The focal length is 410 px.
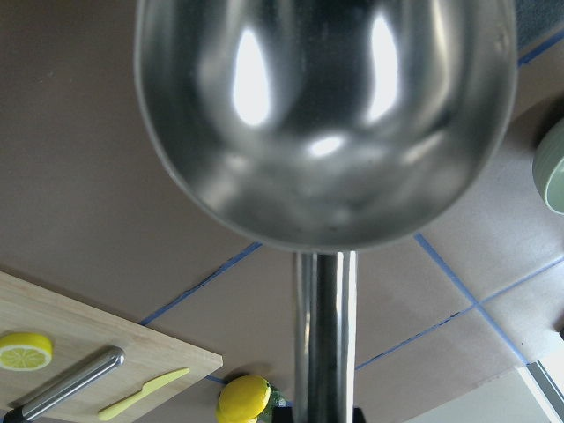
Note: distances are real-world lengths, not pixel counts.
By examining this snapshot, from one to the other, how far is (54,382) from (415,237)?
1.672ft

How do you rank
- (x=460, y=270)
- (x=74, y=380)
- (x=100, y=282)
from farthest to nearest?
(x=460, y=270)
(x=74, y=380)
(x=100, y=282)

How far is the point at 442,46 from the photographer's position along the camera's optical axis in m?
0.130

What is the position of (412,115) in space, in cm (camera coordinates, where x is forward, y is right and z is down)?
(13.3, 4.2, -3.1)

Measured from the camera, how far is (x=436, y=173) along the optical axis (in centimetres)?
12.9

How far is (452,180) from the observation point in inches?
5.07

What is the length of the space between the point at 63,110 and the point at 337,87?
26.4 centimetres

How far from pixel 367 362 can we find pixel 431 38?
0.707m

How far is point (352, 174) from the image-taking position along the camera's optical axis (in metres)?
0.129

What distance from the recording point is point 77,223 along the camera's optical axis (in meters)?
0.392

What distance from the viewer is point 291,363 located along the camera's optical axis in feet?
2.240

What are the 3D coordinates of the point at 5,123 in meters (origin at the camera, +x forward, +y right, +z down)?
(0.312, -0.213, -0.066)

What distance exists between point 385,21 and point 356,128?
36 mm

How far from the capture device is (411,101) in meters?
0.133

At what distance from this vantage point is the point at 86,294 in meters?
0.462

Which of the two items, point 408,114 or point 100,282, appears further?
point 100,282

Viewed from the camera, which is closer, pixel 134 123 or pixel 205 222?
pixel 134 123

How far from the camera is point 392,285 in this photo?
0.585 meters

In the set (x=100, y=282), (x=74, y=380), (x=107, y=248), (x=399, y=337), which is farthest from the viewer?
(x=399, y=337)

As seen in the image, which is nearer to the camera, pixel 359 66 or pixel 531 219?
pixel 359 66

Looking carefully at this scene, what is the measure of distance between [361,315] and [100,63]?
0.495m

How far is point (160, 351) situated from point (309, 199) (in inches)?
19.36

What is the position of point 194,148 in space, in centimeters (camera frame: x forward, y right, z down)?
(12.7, -2.8, -1.9)
